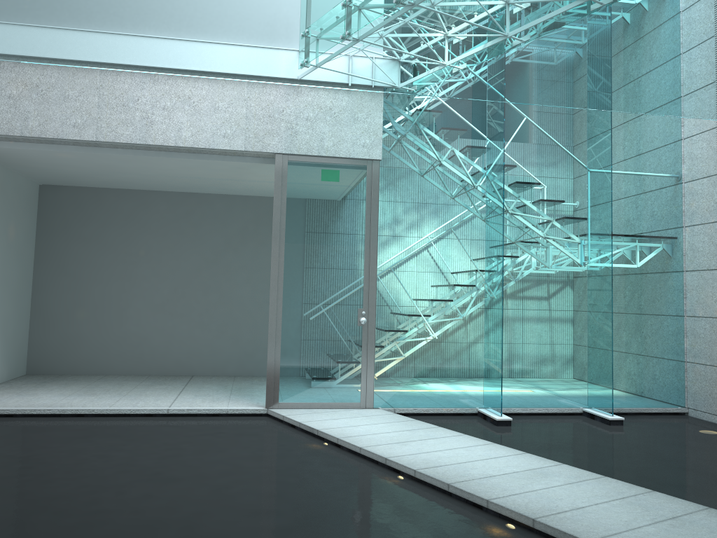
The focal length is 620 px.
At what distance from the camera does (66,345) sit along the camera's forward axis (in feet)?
21.5

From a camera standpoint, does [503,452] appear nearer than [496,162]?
Yes

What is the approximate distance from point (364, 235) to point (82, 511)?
9.90 ft

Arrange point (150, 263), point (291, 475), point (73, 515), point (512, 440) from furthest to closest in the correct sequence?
point (150, 263), point (512, 440), point (291, 475), point (73, 515)

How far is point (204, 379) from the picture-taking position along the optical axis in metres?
6.47

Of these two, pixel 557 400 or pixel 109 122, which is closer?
pixel 109 122

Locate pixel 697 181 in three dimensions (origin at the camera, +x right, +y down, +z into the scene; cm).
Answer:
(300, -58, 548)

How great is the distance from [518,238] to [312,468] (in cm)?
284

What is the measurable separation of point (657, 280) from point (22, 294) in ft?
20.1

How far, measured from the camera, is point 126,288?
6.68 m

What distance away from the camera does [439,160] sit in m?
5.29

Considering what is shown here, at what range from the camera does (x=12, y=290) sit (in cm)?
600

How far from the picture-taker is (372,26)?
6.76 ft

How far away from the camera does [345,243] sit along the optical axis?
5.11 metres

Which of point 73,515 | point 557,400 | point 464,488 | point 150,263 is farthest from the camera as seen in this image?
point 150,263

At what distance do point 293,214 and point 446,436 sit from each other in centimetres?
212

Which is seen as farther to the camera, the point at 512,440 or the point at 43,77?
the point at 43,77

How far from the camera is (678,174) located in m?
5.67

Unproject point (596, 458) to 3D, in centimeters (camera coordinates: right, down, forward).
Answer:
(148, 131, 385)

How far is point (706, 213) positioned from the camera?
17.6 ft

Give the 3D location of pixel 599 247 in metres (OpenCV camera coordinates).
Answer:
(2.04, 0.00, 5.27)

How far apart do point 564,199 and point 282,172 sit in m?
2.47

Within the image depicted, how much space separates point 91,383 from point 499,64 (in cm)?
526
